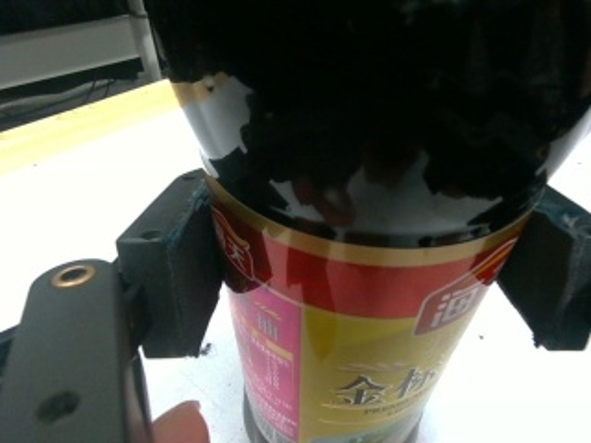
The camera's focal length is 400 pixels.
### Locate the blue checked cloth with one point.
I don't see a blue checked cloth.

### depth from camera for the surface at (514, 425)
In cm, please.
Roughly 16 centimetres from the viewpoint.

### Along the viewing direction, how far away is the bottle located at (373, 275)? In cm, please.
The depth is 6 centimetres.

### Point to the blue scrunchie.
There isn't a blue scrunchie in this view.

